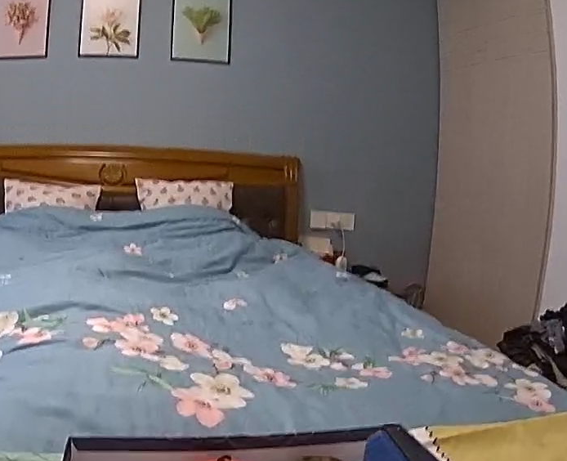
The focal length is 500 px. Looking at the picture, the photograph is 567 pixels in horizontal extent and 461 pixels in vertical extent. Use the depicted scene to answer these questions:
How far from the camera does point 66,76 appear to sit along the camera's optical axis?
2.21m

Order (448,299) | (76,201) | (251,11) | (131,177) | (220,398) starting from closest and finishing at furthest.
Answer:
(220,398) → (76,201) → (131,177) → (251,11) → (448,299)

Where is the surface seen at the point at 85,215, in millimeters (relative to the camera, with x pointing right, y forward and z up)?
(-816, 1978, 73)

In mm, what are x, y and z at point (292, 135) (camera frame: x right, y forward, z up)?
(55, 2569, 487)

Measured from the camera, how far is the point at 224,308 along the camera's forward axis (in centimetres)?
124.2

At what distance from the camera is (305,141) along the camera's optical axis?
259.4 centimetres

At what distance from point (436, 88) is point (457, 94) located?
180mm

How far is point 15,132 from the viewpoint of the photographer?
7.074ft

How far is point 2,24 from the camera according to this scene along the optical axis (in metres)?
2.08

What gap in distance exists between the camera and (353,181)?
2698 millimetres

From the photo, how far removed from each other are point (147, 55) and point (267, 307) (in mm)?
1595

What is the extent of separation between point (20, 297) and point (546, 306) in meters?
2.02

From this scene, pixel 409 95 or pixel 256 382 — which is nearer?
pixel 256 382

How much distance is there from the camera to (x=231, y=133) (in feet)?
8.12

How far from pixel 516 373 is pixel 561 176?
132.7cm

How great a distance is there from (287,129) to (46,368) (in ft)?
6.88

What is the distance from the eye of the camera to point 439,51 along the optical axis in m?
2.79

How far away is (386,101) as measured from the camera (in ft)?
8.90

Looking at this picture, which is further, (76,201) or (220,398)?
(76,201)

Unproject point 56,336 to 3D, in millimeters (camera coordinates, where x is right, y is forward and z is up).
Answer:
(-362, 738, -169)

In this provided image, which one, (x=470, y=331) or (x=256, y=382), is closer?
(x=256, y=382)

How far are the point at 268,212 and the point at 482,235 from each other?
1106 millimetres

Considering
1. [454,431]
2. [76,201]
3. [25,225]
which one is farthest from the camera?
[76,201]
